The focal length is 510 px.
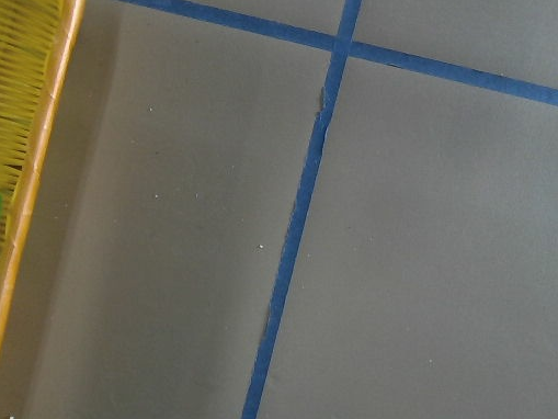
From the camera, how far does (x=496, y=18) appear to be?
31.2 cm

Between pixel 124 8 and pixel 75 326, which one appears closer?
pixel 124 8

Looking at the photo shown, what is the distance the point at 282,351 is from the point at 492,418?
0.484ft

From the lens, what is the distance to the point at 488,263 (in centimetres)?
32.8

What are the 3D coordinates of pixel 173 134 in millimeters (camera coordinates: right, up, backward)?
(-69, 49, -332)

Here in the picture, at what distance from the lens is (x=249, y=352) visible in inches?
13.61

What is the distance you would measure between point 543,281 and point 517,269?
0.060 feet

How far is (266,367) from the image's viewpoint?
34.6cm

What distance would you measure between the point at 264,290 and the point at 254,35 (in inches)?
6.56

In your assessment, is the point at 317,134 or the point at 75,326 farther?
the point at 75,326

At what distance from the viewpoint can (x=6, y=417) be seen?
0.36 m

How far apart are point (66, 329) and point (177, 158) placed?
13.9 cm

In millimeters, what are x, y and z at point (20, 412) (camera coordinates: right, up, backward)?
(-177, -139, -358)

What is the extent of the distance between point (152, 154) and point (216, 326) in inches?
4.81

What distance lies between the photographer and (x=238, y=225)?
337mm

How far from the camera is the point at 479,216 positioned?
32.6 centimetres

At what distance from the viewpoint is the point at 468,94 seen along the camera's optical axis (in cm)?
31.8

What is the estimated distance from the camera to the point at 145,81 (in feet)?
1.08

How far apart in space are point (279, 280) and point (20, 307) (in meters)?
0.18

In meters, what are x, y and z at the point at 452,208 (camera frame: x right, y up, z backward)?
(0.113, 0.000, -0.326)

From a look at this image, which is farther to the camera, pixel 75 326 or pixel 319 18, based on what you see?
pixel 75 326
